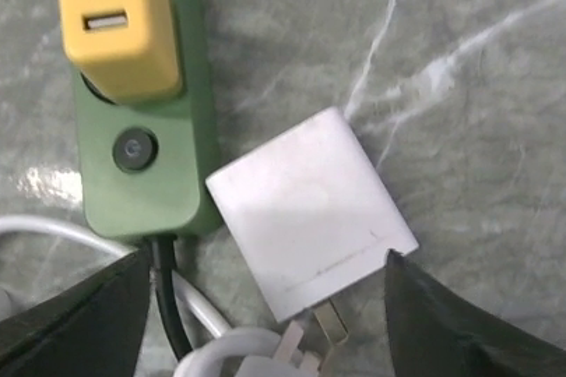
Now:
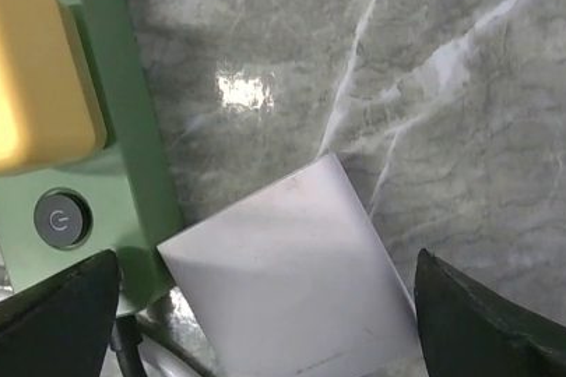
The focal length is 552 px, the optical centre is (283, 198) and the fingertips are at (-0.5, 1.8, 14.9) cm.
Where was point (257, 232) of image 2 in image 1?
[284, 161]
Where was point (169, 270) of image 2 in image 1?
[213, 196]
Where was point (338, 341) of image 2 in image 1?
[350, 245]
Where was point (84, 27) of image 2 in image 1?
[177, 12]
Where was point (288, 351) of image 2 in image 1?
[309, 255]
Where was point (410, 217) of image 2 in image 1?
[404, 187]
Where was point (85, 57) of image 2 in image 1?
[175, 30]
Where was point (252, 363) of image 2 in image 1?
[278, 268]
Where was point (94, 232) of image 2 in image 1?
[158, 161]
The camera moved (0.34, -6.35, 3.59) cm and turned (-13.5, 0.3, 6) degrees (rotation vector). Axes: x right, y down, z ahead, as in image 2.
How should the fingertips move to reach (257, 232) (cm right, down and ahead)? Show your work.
In image 1: (284, 161)
Lens distortion: small
Without the rotation = (284, 161) rotated by (13.5, -0.3, -6) degrees = (270, 26)
Shift in y = 26 − 232 = -206 px
Pixels from centre = 26 − 198 = -172 px
Depth = (focal length × move down − pixels from centre × move ahead) / shift = (552 × (-6.35) − (-172) × 3.59) / (-206) = (-3505.2 − (-617.48)) / (-206) = -2887.72 / (-206) = 14.0 cm
Right of the camera = (x − centre x) × depth / focal length = (257 − 283) × 14.0 / 552 = -0.7 cm
Down from the camera = (y − centre y) × depth / focal length = (232 − 198) × 14.0 / 552 = 0.9 cm
From the fingertips = (right, down, depth) − fingertips = (-0.7, 0.9, 14.0) − (-0.5, 1.8, 14.9) = (-0.2, -0.9, -0.9) cm
Between the fingers? maybe
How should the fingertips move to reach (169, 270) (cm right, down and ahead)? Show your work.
In image 1: (213, 196)
Lens distortion: small
Without the rotation = (213, 196) rotated by (13.5, -0.3, -6) degrees = (201, 71)
Shift in y = 71 − 270 = -199 px
Pixels from centre = 71 − 198 = -127 px
Depth = (focal length × move down − pixels from centre × move ahead) / shift = (552 × (-6.35) − (-127) × 3.59) / (-199) = (-3505.2 − (-455.93)) / (-199) = -3049.27 / (-199) = 15.3 cm
Right of the camera = (x − centre x) × depth / focal length = (169 − 283) × 15.3 / 552 = -3.2 cm
Down from the camera = (y − centre y) × depth / focal length = (270 − 198) × 15.3 / 552 = 2.0 cm
From the fingertips = (right, down, depth) − fingertips = (-3.2, 2.0, 15.3) − (-0.5, 1.8, 14.9) = (-2.7, 0.2, 0.4) cm
Between the fingers? maybe
